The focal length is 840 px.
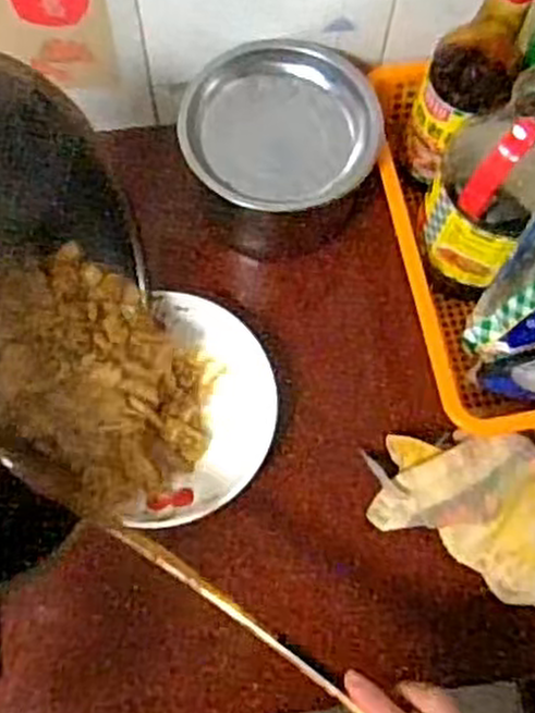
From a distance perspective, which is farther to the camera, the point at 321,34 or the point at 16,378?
the point at 321,34

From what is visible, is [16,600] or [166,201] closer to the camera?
[16,600]

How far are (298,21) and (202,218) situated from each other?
0.604 feet

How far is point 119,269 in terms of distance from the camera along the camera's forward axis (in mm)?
623

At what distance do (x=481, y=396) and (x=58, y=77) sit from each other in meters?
0.428

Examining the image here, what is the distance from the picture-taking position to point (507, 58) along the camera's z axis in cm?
60.3

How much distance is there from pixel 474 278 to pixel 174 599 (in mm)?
329

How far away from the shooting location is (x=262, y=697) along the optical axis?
608mm

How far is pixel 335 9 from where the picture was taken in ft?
2.116

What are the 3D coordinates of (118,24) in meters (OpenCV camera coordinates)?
(-0.114, -0.253, 0.622)

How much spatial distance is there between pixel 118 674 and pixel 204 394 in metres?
0.211

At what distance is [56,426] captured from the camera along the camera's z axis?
1.942ft

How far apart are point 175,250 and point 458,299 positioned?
0.247m

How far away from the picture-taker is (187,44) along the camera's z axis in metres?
0.662

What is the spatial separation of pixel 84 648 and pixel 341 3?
521mm

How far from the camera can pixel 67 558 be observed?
24.19 inches

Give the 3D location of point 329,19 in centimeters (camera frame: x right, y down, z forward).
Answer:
(5.0, -27.1, 65.5)

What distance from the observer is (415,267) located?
624mm

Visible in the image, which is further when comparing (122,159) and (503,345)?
(122,159)

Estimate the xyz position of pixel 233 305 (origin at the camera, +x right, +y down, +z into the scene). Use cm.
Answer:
(-3.0, -4.6, 74.0)

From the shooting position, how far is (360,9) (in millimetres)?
645
